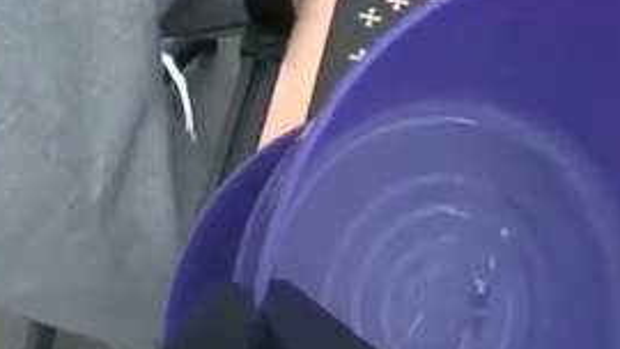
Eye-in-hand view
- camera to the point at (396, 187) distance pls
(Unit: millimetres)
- 152 millimetres
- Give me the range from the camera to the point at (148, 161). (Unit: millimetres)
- 533 millimetres
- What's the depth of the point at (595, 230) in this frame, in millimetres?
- 167 millimetres
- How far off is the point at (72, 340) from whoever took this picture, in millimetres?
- 1163 millimetres
